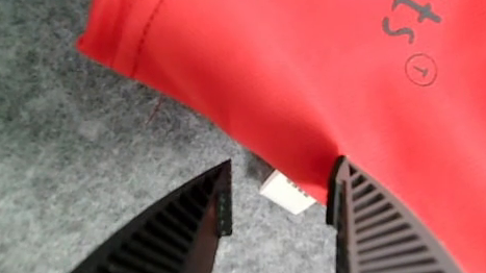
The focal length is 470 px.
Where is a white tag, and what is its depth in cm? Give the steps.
Position in the image: (288, 194)
Opposite edges: (266, 180), (304, 210)
Size in the image = √((304 - 266)² + (210 - 180)²) = 48 px
Actual size ≈ 1.6 cm
Depth = focal length · actual size / size in the image = 470 · 1.6 / 48 = 15.7 cm
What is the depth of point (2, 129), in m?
0.140
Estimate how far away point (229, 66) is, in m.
0.130
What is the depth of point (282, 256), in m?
0.150
